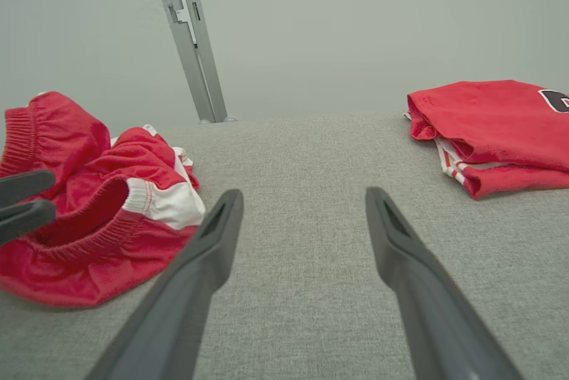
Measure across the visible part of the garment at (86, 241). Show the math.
Actual size ≈ 12.5 cm
Opposite edges: (73, 306), (109, 140)
Apparent size = √((109 - 73)² + (306 - 140)²) = 170 px
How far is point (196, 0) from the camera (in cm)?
63.6
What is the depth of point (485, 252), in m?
0.209
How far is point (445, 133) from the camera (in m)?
0.298
